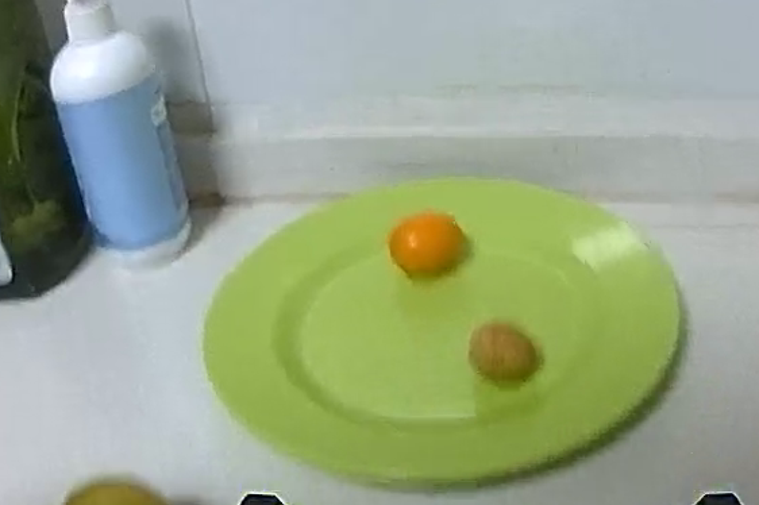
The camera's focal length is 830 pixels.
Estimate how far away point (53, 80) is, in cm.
39.0
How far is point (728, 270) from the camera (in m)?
0.428
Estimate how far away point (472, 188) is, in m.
0.466
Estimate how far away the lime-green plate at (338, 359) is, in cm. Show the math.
True size ≈ 21.7 cm
Opposite edges: (204, 332), (679, 332)
Size in the image = 679 − 204 = 475 px
Depth = focal length × true size / size in the image = 830 × 21.7 / 475 = 37.9 cm
